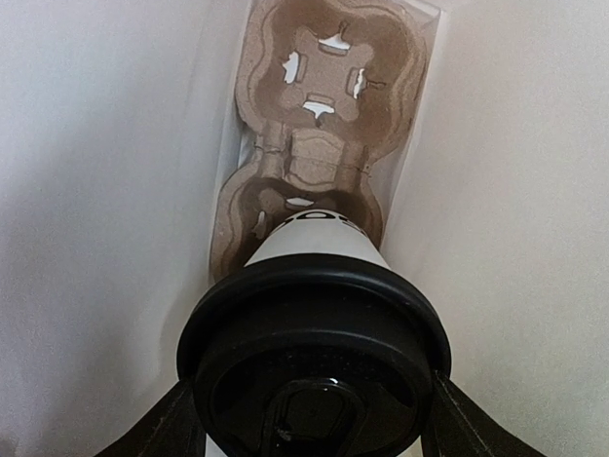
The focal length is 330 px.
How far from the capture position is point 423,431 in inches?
3.39

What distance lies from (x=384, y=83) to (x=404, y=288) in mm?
131

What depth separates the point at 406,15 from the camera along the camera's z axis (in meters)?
0.16

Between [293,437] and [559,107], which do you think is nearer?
[293,437]

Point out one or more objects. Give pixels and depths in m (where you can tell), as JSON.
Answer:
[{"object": "takeout coffee", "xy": [313, 243], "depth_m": 0.118}, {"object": "brown cardboard cup carrier", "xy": [317, 119], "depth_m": 0.175}, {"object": "cream paper bag", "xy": [93, 188]}, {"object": "black lid", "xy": [315, 368], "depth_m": 0.076}]

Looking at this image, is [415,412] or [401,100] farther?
[401,100]

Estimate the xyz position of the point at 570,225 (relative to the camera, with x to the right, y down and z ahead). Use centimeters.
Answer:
(12.0, -0.1, 11.7)

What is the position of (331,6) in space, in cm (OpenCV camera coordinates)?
(1.5, -12.1, 15.3)

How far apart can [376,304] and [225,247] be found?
130 millimetres

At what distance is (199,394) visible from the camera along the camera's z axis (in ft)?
0.26

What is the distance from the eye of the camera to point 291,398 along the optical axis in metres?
0.08

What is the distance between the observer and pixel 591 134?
0.11 meters

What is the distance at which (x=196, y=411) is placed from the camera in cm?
8.6

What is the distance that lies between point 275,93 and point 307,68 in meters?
0.02

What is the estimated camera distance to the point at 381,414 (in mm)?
80

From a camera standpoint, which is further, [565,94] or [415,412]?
[565,94]

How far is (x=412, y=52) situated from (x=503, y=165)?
0.267 feet

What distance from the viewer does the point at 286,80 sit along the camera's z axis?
6.58 inches
